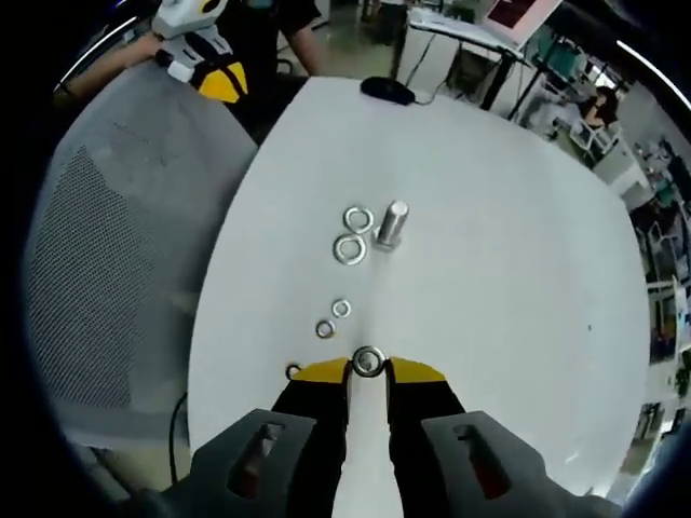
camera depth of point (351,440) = 0.177 meters
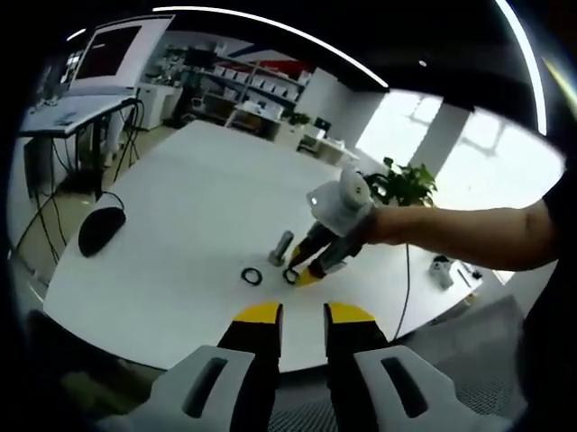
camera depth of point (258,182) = 0.585 meters
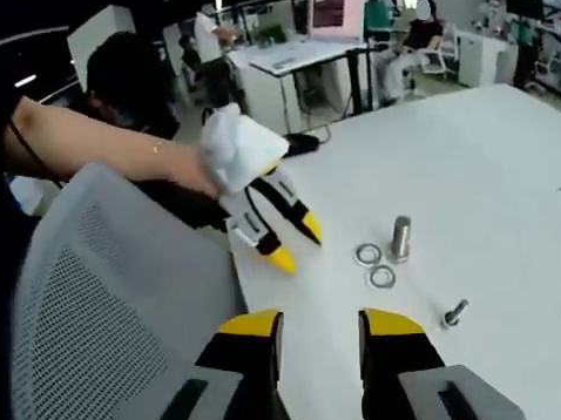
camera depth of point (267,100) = 2.036 meters
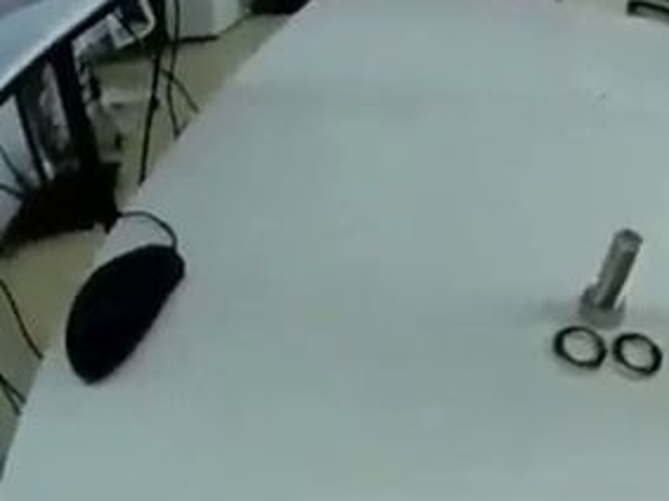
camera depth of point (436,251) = 0.358 meters
